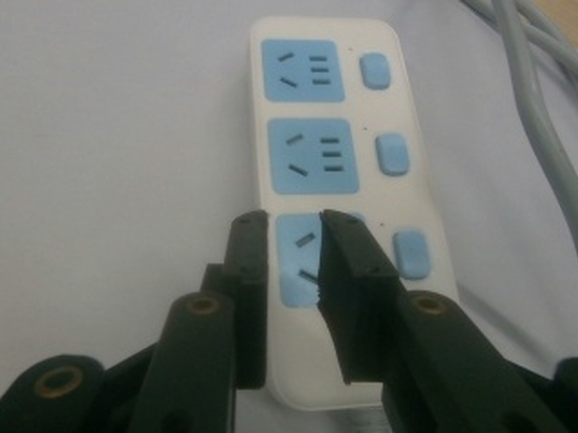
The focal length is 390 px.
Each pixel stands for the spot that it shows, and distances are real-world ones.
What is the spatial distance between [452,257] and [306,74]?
0.345 ft

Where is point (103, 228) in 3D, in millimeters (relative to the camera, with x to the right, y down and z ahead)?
(-80, 5, 163)

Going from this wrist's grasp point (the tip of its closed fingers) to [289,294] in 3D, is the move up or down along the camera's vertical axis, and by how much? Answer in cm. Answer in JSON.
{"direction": "down", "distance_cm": 2.1}

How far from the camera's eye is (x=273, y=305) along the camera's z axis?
13.5cm

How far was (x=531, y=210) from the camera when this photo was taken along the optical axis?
0.659 feet

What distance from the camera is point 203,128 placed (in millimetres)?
187

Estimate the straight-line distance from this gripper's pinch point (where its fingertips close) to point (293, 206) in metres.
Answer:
0.037

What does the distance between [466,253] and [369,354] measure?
0.127 m

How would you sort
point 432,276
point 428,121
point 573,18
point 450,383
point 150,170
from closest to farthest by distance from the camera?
point 450,383, point 432,276, point 150,170, point 428,121, point 573,18

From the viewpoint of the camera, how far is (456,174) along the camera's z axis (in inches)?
7.91

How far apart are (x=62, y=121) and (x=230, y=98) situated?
8.1cm

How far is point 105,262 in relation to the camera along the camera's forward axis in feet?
0.519

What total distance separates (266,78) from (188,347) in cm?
13.4

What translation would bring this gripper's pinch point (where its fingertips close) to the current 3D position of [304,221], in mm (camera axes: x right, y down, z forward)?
(5, -5, 34)

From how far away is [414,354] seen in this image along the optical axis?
0.208 feet

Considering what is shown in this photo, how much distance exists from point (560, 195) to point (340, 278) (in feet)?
0.286

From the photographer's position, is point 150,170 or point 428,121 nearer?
point 150,170

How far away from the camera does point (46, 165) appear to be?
168 millimetres

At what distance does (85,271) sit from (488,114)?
21.5cm

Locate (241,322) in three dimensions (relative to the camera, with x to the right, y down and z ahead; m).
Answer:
(-0.009, 0.020, 0.075)

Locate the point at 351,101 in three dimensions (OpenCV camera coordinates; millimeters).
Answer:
(26, -49, 169)

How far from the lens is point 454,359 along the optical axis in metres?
0.059

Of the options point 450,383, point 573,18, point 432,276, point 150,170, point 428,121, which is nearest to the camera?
point 450,383

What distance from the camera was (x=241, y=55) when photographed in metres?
0.206

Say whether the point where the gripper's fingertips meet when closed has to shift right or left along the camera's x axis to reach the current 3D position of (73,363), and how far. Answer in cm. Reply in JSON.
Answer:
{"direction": "left", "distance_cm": 3.3}

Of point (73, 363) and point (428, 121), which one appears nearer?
point (73, 363)

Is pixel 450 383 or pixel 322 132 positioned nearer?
pixel 450 383
